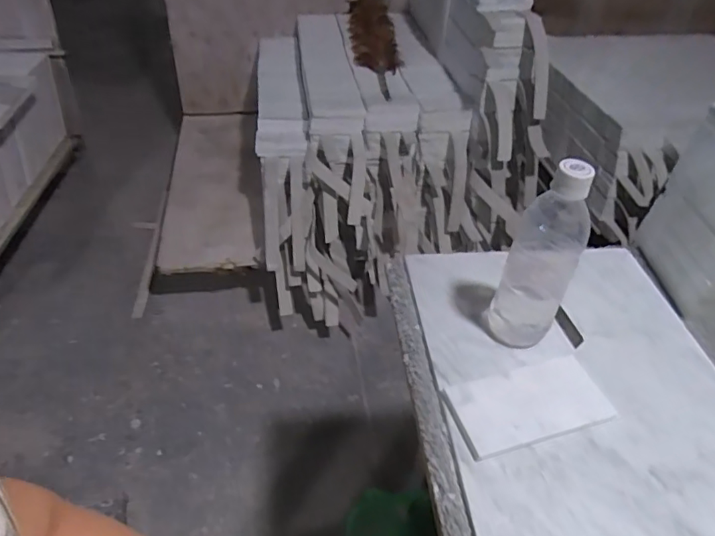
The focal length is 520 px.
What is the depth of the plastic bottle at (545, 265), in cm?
52.1
